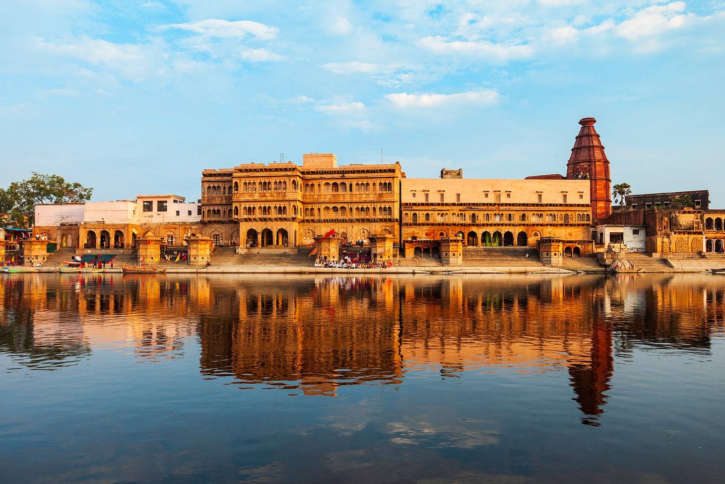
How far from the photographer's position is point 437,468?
7727 millimetres

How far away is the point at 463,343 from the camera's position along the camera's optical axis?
17.5m

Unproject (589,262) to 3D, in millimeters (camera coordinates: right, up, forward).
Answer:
(31880, -2895, 73506)

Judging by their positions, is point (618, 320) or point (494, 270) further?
point (494, 270)

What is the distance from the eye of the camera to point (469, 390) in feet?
38.8

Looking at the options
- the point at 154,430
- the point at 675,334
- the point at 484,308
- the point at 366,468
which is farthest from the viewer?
the point at 484,308

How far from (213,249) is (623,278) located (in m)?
55.1

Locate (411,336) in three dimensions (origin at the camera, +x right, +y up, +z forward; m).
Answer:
(1.75, -3.40, 18.74)

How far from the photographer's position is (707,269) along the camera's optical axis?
235 feet

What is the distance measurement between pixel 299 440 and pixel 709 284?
166 feet

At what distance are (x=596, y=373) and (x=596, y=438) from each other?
4937 mm

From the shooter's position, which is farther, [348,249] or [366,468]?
[348,249]

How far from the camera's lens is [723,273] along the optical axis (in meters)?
68.0

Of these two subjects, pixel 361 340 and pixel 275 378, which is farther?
pixel 361 340

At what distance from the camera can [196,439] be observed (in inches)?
350

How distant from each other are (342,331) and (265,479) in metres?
12.1

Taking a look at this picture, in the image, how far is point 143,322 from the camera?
22.4 metres

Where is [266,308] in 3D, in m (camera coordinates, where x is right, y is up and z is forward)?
(-5.03, -3.50, 27.31)

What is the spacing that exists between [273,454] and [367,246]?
70.0 metres

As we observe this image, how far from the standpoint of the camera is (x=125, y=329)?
20469 millimetres

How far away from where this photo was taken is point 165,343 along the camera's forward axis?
17.7m

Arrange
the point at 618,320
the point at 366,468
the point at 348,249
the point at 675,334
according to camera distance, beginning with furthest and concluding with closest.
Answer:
1. the point at 348,249
2. the point at 618,320
3. the point at 675,334
4. the point at 366,468

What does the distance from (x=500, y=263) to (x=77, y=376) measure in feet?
205
